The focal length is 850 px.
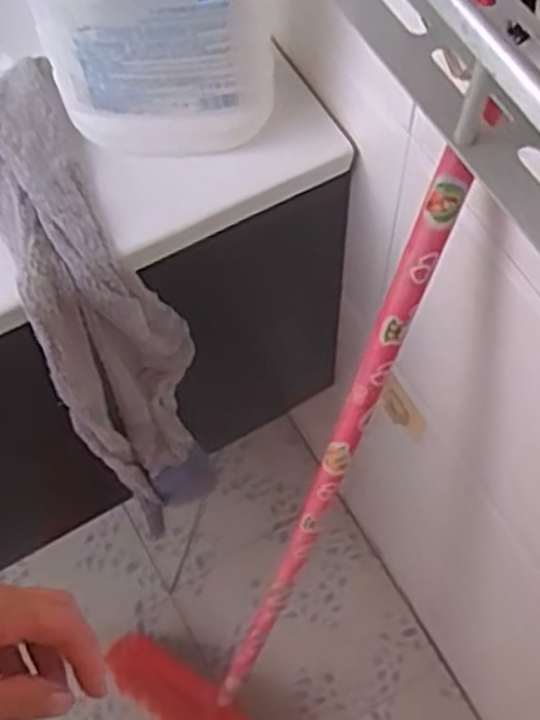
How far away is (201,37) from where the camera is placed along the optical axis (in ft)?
1.800

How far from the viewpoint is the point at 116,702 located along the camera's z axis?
1297mm

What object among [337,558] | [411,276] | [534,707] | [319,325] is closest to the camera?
[411,276]

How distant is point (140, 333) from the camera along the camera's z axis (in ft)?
2.212

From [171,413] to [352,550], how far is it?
0.610m

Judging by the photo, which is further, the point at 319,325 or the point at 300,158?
the point at 319,325

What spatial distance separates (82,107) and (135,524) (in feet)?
2.889

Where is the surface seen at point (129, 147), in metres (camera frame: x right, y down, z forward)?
(-0.104, -0.160, 0.648)

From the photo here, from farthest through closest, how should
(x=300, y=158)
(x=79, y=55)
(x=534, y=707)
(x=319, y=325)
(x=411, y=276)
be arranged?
(x=534, y=707) → (x=319, y=325) → (x=300, y=158) → (x=79, y=55) → (x=411, y=276)

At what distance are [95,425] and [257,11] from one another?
1.209 feet

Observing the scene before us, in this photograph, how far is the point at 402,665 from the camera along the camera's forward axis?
1.298 meters

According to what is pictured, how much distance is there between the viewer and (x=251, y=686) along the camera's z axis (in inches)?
50.77

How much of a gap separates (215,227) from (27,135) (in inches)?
6.13

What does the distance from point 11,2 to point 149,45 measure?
40.46 inches

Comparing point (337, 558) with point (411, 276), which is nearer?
point (411, 276)

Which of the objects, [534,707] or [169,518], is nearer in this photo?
[534,707]

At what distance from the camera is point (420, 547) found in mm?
1318

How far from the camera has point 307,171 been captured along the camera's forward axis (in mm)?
651

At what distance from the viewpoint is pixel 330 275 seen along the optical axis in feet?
2.659

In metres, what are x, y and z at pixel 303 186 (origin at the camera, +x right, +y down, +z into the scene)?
(0.026, -0.135, 0.661)

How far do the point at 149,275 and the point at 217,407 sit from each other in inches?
12.41

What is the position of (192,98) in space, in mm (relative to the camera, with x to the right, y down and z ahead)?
(-54, -184, 602)

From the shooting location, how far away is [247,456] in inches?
60.10
